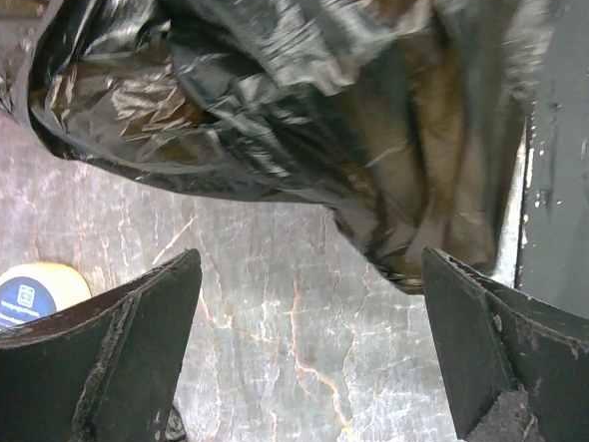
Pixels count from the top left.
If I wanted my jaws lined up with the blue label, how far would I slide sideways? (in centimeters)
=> Left 28.6 cm
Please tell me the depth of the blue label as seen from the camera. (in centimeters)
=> Roughly 38.1 cm
